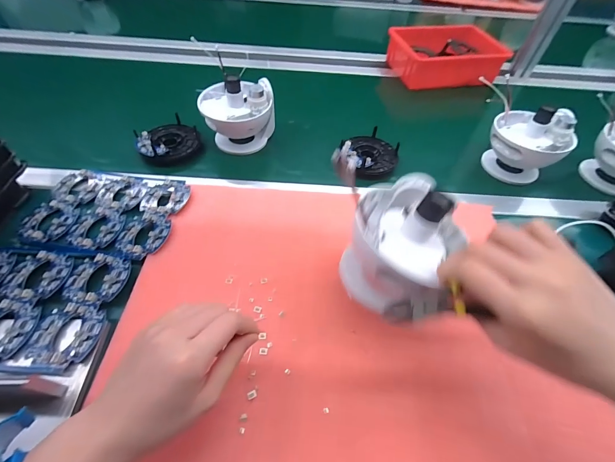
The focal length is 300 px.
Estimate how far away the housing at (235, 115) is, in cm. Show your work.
Edges: (234, 76), (234, 154)
Real size ~ 13.5 cm
Size in pixels = 154 - 76 = 78 px
Distance = focal length * real size / size in pixels = 300 * 13.5 / 78 = 51.9 cm
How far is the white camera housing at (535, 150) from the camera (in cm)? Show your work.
Edges: (489, 142), (578, 142)
Real size ~ 15.0 cm
Size in pixels = 578 - 489 = 89 px
Distance = focal length * real size / size in pixels = 300 * 15.0 / 89 = 50.6 cm
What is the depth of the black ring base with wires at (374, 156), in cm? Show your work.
Edges: (375, 126), (375, 180)
Real size ~ 9.4 cm
Size in pixels = 180 - 126 = 54 px
Distance = focal length * real size / size in pixels = 300 * 9.4 / 54 = 52.2 cm
